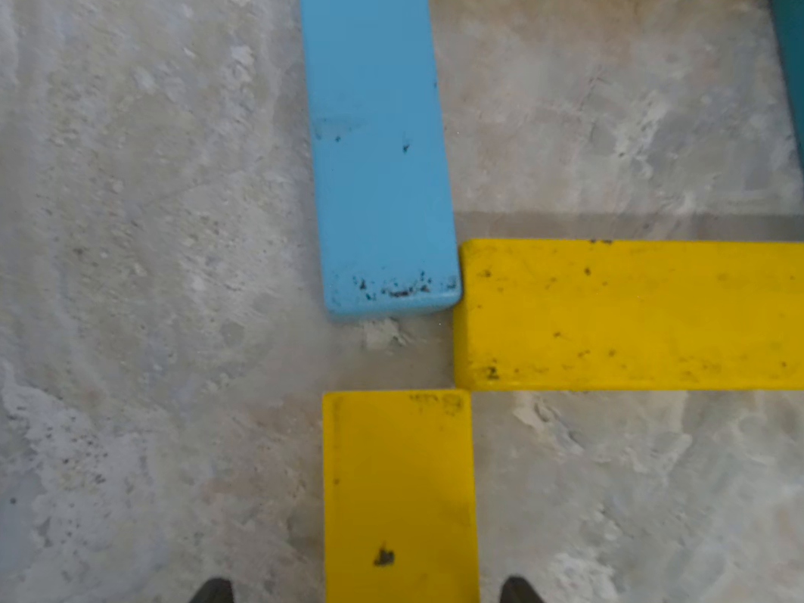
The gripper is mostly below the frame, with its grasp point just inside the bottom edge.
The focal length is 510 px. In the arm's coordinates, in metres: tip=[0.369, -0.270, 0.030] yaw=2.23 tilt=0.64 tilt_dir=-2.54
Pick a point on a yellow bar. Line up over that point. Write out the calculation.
Yellow bar: pixel (398, 515)
Spot straight below the gripper: (368, 591)
Error right in the image ≈ 0.005 m
Error up in the image ≈ 0.014 m
Image right, in the arm's axes = (cos(yaw), sin(yaw)) = (cos(2.23), sin(2.23)) = (-0.612, 0.790)
Image up, in the arm's axes = (-sin(yaw), cos(yaw)) = (-0.790, -0.612)
Move = error right × image right + error up × image up = 0.005 × (-0.612, 0.790) + 0.014 × (-0.790, -0.612) = (-0.014, -0.005) m
Target = tip + move = (0.369, -0.270) + (-0.014, -0.005) = (0.355, -0.275) m
Distance to move = √((-0.014)² + (-0.005)²) = 0.015 m
Already lined up (within 0.02 m)? 0.015 < 0.02, so yes
